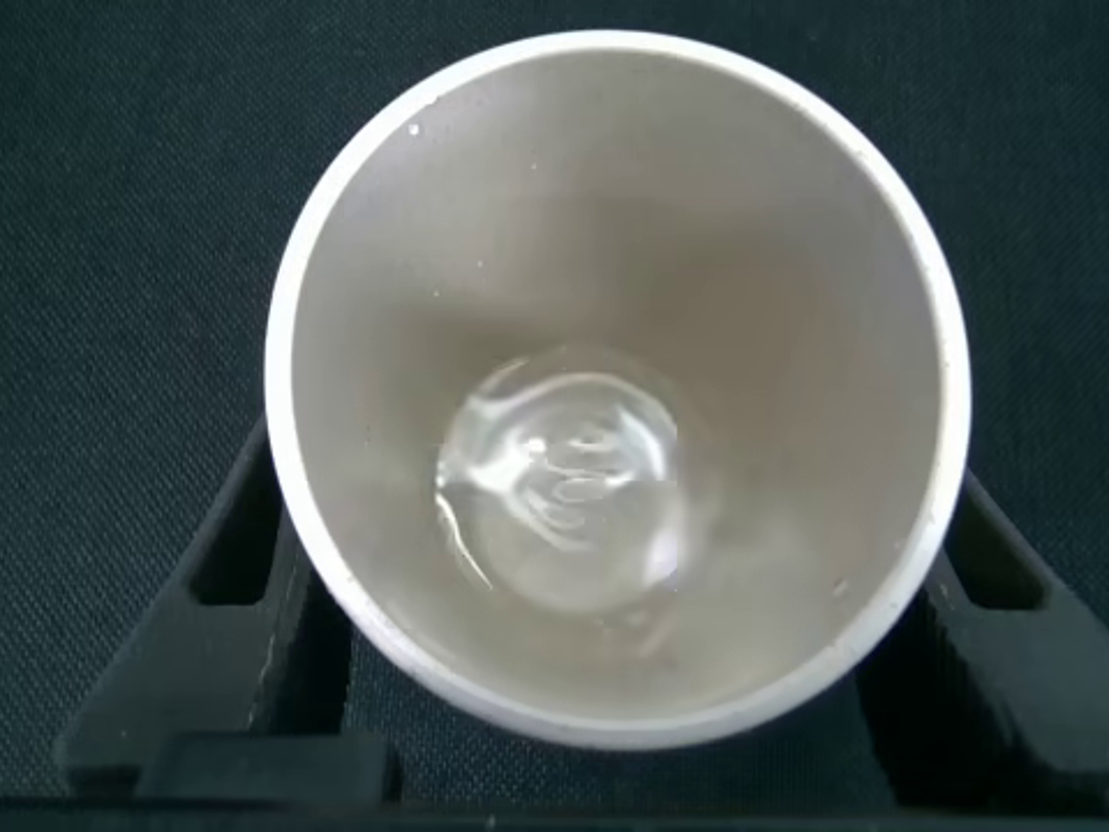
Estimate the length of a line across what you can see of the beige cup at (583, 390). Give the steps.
True size ≈ 7.0 cm
Edge pixels: (266, 390), (969, 390)
Size in the image = 969 − 266 = 703 px
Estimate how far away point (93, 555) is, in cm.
17.3
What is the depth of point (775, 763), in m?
0.163
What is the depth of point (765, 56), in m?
0.206
